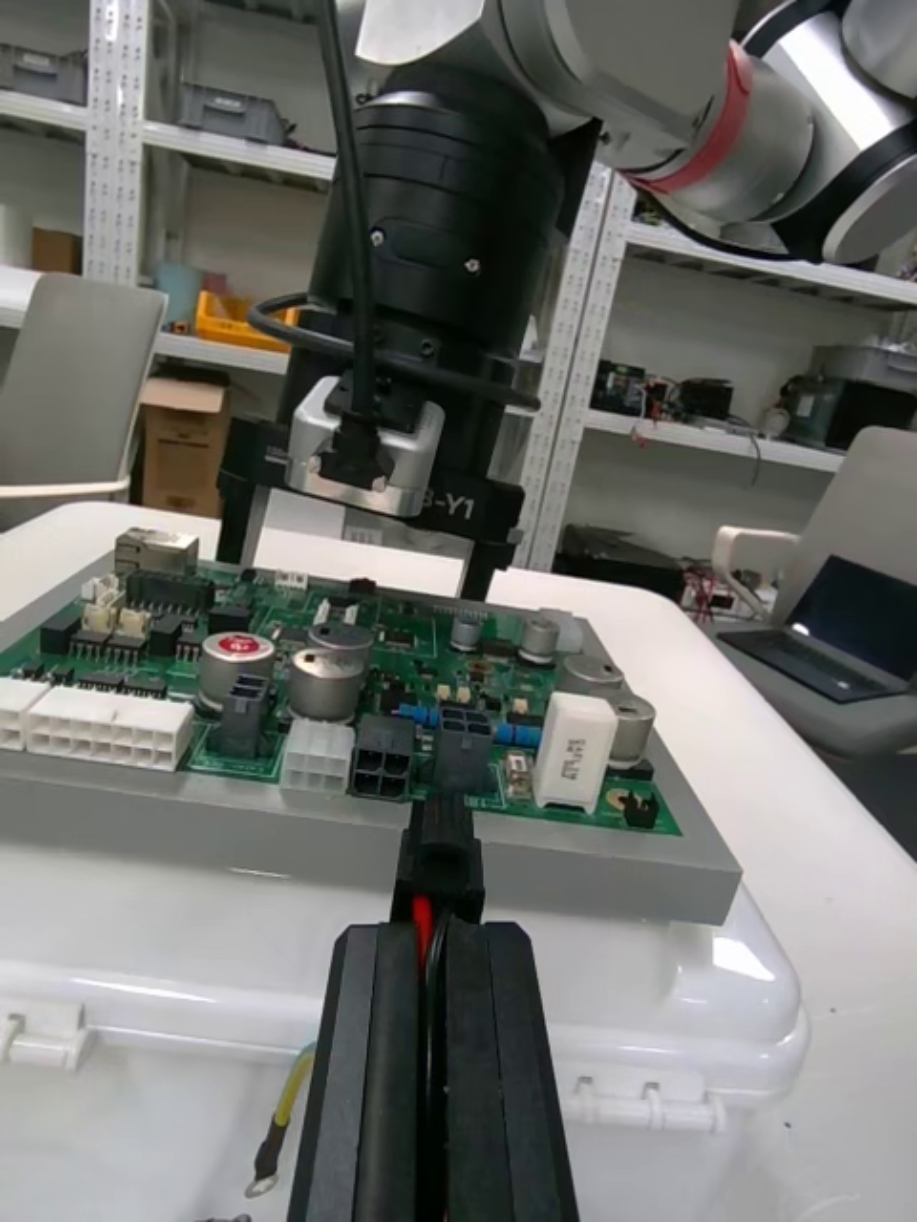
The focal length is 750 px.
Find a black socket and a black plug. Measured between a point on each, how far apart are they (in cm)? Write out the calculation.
Black socket: pixel (377, 762), depth ≈ 16.4 cm
Black plug: pixel (442, 860), depth ≈ 11.4 cm
Difference in the image plane ≈ 1.5 cm
Depth difference = 16.4 − 11.4 = 5.0 cm
Distance = √(difference in the image plane² + depth difference²) = √(1.5² + 5.0²) = 5.2 cm
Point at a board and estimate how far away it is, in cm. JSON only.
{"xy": [344, 671], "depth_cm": 18.7}
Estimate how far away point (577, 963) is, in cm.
16.9
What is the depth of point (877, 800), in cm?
181.1
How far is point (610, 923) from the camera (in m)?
0.17
